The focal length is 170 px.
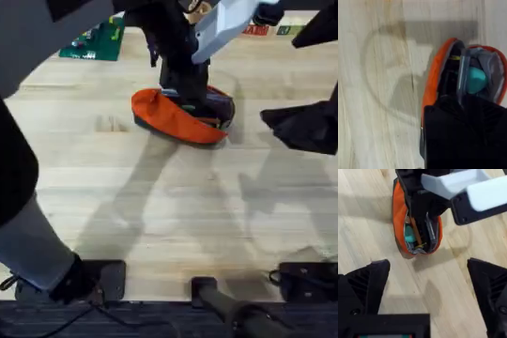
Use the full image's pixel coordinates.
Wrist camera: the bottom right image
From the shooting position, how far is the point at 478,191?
5.81 inches

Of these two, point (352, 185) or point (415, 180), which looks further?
point (352, 185)

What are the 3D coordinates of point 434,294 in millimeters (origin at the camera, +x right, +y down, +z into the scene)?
(33, 111, 465)

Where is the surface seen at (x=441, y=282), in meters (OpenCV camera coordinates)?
(0.051, 0.080, 0.475)

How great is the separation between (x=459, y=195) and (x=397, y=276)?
0.330 m

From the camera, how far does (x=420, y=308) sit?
1.478ft

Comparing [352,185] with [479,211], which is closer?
[479,211]

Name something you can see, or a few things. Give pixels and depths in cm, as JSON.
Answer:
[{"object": "bag", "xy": [398, 216], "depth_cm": 39.6}]

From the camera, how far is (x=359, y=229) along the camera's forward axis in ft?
1.431

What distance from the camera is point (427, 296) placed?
460 millimetres

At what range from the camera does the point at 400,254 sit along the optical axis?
1.495 feet

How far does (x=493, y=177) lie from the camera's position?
0.575 meters

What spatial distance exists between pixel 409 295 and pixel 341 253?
0.198m

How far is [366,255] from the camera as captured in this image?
43.3 centimetres

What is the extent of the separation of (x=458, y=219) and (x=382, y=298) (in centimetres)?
33.4

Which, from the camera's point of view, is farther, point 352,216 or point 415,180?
point 352,216

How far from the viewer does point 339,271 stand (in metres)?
0.411

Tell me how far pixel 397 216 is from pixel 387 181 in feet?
0.463
